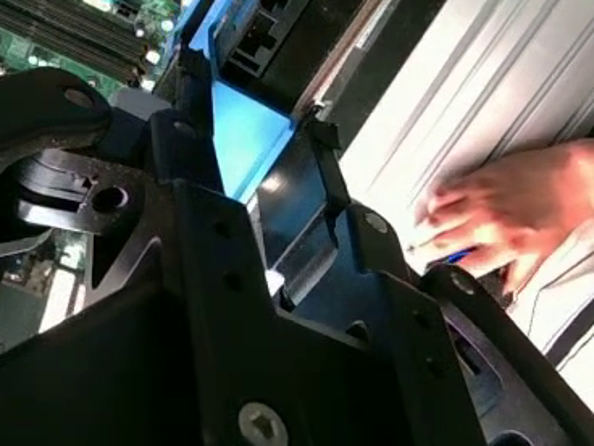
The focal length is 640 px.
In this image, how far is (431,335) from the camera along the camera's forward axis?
0.315 ft

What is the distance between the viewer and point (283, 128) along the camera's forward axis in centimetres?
14.9

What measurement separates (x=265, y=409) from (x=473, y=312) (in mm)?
59

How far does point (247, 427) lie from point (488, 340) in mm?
59

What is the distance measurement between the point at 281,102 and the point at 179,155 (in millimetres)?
50

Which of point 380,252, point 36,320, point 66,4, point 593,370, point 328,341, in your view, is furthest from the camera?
point 593,370

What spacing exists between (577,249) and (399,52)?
31.9 centimetres

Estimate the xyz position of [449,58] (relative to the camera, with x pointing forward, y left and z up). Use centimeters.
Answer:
(49.8, -11.6, 12.6)

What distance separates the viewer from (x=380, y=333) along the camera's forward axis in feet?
0.31

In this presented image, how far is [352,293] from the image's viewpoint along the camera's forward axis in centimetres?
10.9

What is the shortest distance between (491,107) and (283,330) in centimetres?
47.8

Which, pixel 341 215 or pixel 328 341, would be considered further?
pixel 341 215

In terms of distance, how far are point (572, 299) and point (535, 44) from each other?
207 mm

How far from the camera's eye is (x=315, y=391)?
8.2 centimetres

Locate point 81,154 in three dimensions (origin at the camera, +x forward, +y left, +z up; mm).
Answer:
(102, 36, 11)

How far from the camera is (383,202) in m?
0.56

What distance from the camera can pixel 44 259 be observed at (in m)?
0.51

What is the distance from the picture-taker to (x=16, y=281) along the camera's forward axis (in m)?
0.50

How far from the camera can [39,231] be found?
10.6 centimetres

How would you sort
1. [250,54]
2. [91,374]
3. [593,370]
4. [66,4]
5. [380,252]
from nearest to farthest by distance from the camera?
[91,374]
[380,252]
[250,54]
[66,4]
[593,370]

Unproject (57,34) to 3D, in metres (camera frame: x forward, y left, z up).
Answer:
(0.424, 0.168, 0.132)

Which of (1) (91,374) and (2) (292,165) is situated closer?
(1) (91,374)

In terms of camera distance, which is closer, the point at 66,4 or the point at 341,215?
the point at 341,215
